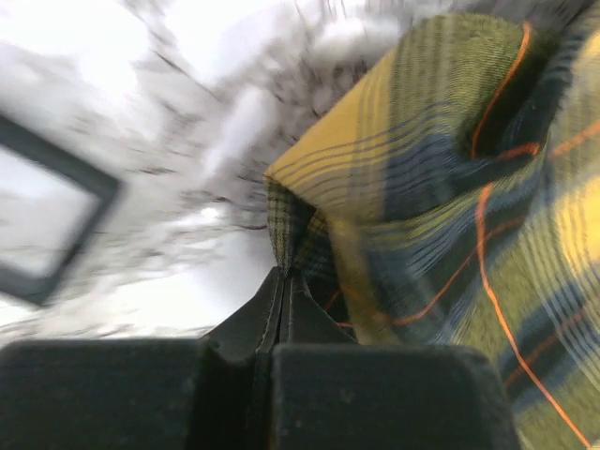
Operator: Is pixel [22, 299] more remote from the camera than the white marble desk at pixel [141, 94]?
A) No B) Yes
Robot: B
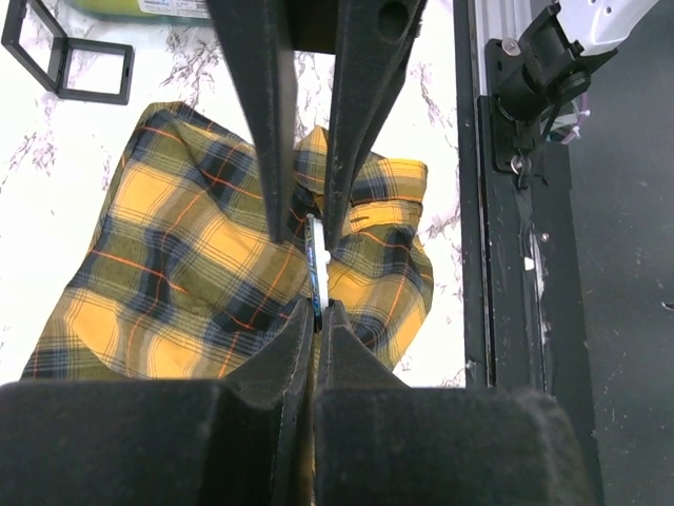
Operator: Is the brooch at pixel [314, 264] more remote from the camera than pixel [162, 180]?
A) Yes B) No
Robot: B
